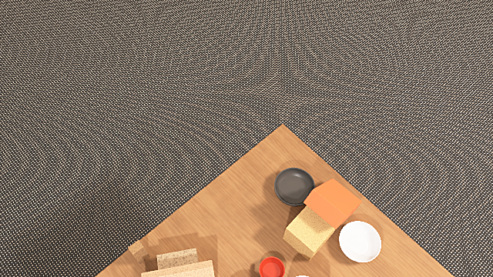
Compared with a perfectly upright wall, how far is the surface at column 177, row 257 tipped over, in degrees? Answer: 90°
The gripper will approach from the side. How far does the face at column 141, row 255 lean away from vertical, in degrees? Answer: 0°
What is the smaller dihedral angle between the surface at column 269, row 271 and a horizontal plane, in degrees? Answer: 0°
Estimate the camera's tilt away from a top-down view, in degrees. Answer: 29°
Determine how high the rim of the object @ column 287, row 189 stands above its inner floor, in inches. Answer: 0.8 inches
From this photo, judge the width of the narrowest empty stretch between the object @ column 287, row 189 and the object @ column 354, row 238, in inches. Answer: 3.8 inches
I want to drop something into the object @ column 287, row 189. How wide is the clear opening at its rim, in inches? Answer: 3.6 inches
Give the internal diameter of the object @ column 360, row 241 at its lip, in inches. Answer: 3.5 inches
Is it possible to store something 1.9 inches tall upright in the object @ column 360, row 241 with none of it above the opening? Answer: No
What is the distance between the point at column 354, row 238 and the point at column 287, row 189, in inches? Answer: 7.4 inches
